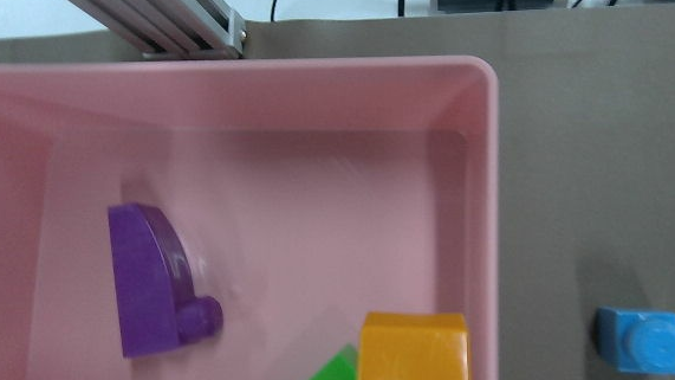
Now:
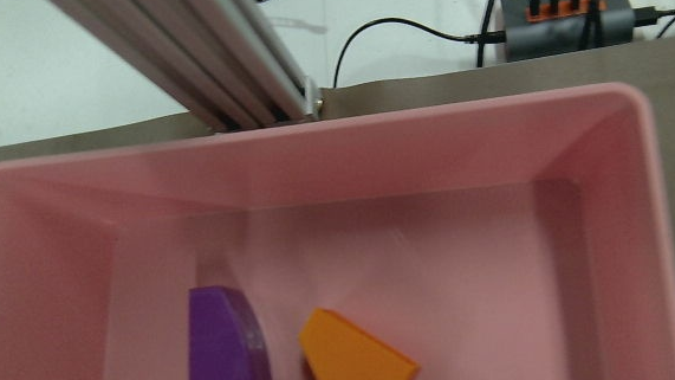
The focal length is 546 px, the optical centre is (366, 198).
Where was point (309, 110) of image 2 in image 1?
[231, 42]
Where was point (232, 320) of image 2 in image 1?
[149, 229]
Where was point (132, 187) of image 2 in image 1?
[61, 102]
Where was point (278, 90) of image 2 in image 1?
[198, 24]
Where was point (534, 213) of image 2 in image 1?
[425, 159]
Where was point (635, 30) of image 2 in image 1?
out of view
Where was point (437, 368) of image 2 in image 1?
[327, 284]
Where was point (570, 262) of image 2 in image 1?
[448, 204]
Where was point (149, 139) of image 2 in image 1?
[84, 53]
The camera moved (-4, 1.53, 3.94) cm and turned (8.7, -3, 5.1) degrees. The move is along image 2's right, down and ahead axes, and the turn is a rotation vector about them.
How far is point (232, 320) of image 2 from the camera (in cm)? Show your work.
Match in image 1: (149, 229)
Lens distortion: small
Corrected for the turn = (149, 229) rotated by (-8.7, 3, -5.1) degrees = (184, 330)
Parallax in x = 184 − 232 = -48 px
Pixels from centre = 184 − 366 = -182 px
Depth = (focal length × move right − pixels from centre × move ahead) / parallax = (546 × (-4) − (-182) × 3.94) / (-48) = (-2184 − (-717.08)) / (-48) = -1466.92 / (-48) = 30.6 cm
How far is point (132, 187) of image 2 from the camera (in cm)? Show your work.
Match in image 1: (61, 102)
Lens distortion: small
Corrected for the turn = (61, 102) rotated by (-8.7, 3, -5.1) degrees = (97, 212)
Parallax in x = 97 − 132 = -35 px
Pixels from centre = 97 − 366 = -269 px
Depth = (focal length × move right − pixels from centre × move ahead) / parallax = (546 × (-4) − (-269) × 3.94) / (-35) = (-2184 − (-1059.86)) / (-35) = -1124.14 / (-35) = 32.1 cm
